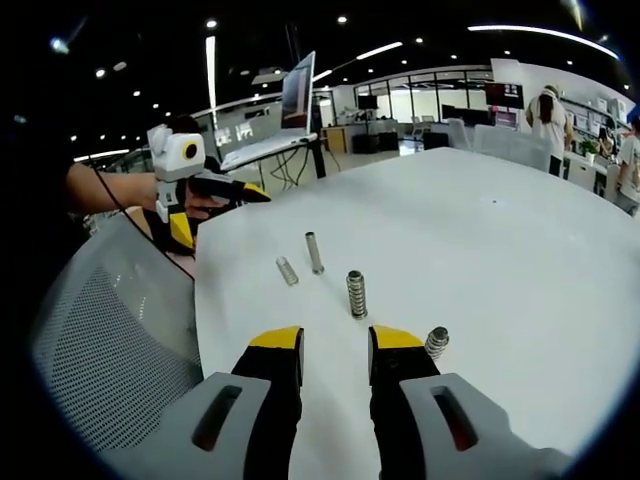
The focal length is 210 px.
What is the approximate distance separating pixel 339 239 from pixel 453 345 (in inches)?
9.53

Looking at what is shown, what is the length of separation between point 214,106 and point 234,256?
608.6cm

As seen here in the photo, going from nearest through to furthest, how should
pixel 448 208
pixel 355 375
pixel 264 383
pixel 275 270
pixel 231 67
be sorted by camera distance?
pixel 264 383
pixel 355 375
pixel 275 270
pixel 448 208
pixel 231 67

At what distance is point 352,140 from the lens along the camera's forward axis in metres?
4.909

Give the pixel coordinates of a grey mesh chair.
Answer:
(110, 341)

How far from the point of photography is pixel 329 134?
16.705 ft

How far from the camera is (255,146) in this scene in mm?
632

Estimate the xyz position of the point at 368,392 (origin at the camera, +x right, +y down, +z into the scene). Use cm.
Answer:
(3.3, 12.9, 13.8)

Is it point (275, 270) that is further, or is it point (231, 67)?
point (231, 67)

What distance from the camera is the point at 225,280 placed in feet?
0.987

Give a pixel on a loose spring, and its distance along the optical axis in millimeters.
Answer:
[286, 270], 290 millimeters

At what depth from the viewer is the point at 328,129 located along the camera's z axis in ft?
16.637

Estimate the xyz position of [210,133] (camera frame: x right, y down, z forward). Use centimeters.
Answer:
(-317.9, -275.4, 456.0)

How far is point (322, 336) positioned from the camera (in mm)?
196

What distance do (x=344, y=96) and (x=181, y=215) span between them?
21.325 ft

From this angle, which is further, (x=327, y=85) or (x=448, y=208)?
(x=327, y=85)

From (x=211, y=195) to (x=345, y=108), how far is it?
20.313 ft

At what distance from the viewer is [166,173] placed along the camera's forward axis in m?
0.192

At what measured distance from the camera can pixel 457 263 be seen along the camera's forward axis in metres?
0.248
